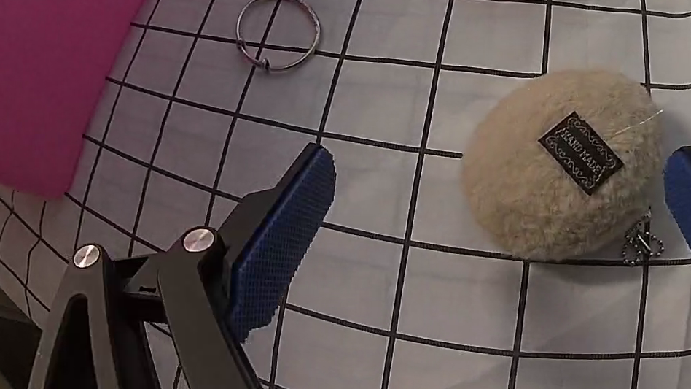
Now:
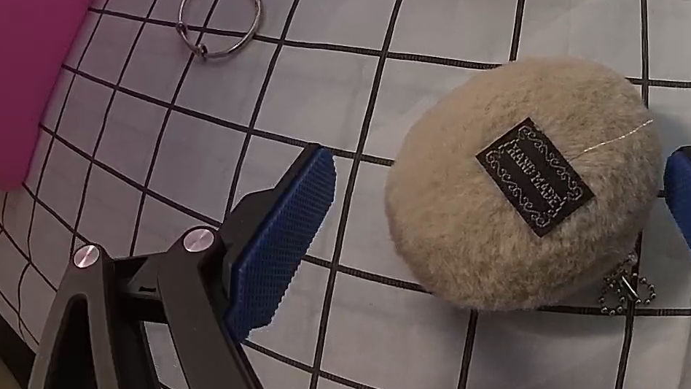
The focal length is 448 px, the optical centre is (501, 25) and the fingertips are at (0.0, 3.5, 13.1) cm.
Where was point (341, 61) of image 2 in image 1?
[399, 72]
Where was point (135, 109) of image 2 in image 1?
[196, 118]
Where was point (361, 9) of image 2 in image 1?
[412, 28]
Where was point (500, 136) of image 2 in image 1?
[555, 125]
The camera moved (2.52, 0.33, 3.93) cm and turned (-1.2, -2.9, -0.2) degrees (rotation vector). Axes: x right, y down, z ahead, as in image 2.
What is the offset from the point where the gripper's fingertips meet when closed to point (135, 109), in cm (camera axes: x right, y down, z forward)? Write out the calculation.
In image 1: (196, 118)
Lens distortion: too large to triangulate
Estimated depth: about 15.3 cm
Right of the camera: about -16.9 cm
Down from the camera: about 3.8 cm
Offset = (right, down, depth) - fingertips = (-16.9, 3.8, 15.3) - (0.0, 3.5, 13.1) = (-16.9, 0.3, 2.2) cm
Between the fingers? no
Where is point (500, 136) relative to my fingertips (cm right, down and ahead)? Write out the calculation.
In image 1: (555, 125)
Lens distortion: small
Without the rotation = (555, 125) rotated by (1.2, 2.9, 0.2) degrees = (578, 116)
Disparity in x = 578 - 500 = 78 px
Pixels from centre = 578 - 501 = 77 px
Depth = (focal length * move right - pixels from centre * move ahead) / disparity = (448 * 2.52 - 77 * 3.93) / 78 = (1128.96 - 302.61) / 78 = 826.35 / 78 = 10.6 cm
Right of the camera = (x - centre x) * depth / focal length = (500 - 501) * 10.6 / 448 = 0.0 cm
Down from the camera = (y - centre y) * depth / focal length = (136 - 25) * 10.6 / 448 = 2.6 cm
Offset = (right, down, depth) - fingertips = (0.0, 2.6, 10.6) - (0.0, 3.5, 13.1) = (0.0, -0.9, -2.5) cm
Between the fingers? maybe
